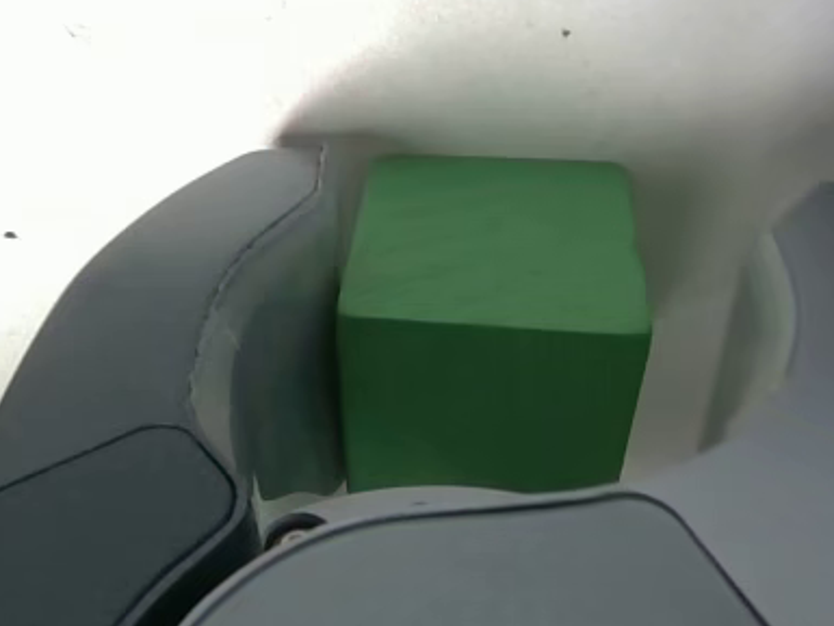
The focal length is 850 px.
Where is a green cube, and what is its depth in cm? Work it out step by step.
Pixel: (497, 319)
Opposite edges: (339, 323), (650, 323)
Apparent size = 650 - 339 = 311 px
Physical size ~ 3.9 cm
Distance from the camera = focal length * physical size / apparent size = 850 * 3.9 / 311 = 10.7 cm
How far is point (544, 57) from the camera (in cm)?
12.6
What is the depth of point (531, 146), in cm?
13.5
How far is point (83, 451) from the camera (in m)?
0.075
